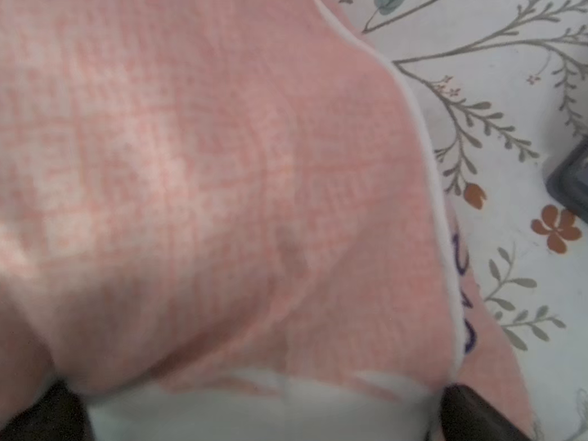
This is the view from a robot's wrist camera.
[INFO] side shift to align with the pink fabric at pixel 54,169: 3.4 centimeters to the left.
